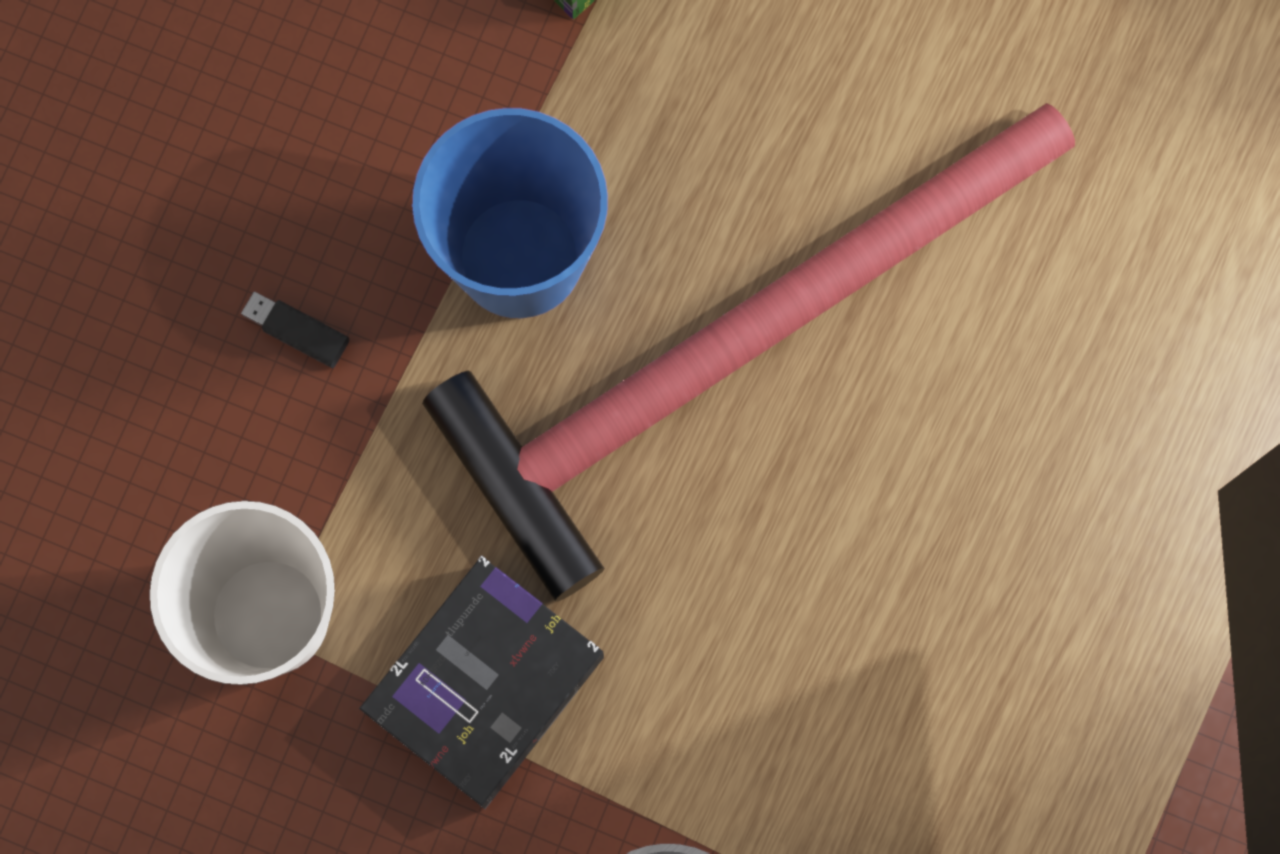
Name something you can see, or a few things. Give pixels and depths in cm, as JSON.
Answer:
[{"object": "plug", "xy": [297, 329], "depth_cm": 113.3}, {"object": "cup", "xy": [242, 593], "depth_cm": 111.3}]

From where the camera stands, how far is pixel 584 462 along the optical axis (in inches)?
43.69

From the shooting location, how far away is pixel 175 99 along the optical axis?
1166mm

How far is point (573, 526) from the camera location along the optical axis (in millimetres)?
1104

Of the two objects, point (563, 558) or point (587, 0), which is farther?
point (587, 0)

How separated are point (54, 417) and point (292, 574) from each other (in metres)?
0.135

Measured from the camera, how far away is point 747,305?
1122mm

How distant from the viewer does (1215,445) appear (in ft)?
3.716

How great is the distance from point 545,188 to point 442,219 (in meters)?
0.056

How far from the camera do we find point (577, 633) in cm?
108.6

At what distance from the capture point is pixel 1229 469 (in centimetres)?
113.0

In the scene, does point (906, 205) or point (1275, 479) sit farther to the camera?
point (906, 205)

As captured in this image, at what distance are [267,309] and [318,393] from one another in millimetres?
46

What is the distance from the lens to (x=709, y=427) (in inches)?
44.63

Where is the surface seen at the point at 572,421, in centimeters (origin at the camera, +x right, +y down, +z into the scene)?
(-3.1, -0.2, 111.0)

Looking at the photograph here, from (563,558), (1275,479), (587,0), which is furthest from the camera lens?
(587,0)

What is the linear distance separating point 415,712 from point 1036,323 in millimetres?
339

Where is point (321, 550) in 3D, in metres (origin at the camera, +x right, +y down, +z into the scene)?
(-0.135, 0.052, 1.042)
